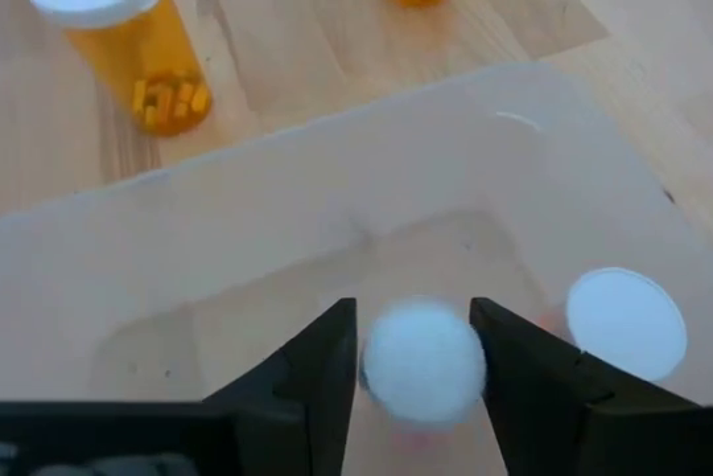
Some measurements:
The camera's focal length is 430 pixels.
How far from the camera would you say the bottle located at (423,360) is? Use a full sentence.
=> The distance from the camera to the bottle located at (423,360) is 9.0 centimeters.
